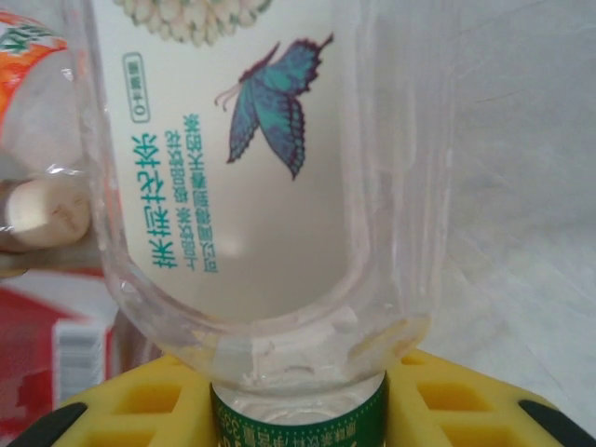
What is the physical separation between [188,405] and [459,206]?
4.59 inches

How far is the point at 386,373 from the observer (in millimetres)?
73

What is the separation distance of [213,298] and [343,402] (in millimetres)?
30

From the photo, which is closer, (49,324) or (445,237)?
(49,324)

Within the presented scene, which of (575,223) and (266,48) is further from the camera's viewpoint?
(575,223)

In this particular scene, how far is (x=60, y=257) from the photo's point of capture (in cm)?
18.7

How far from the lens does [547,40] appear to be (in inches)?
5.11

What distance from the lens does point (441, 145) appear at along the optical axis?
0.14 meters

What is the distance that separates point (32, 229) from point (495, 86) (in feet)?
0.65

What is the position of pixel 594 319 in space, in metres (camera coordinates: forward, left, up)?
(0.124, -0.103, -0.033)

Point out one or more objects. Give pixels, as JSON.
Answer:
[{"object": "clear bottle", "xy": [251, 158]}]

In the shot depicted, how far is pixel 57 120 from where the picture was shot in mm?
143

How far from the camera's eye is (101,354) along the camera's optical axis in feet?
0.34

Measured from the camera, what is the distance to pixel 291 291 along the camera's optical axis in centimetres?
6.0

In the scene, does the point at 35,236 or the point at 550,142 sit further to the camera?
the point at 35,236

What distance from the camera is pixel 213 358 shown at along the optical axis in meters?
0.07

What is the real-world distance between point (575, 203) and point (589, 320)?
4.1cm

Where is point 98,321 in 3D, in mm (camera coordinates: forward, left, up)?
(105, 56, -28)
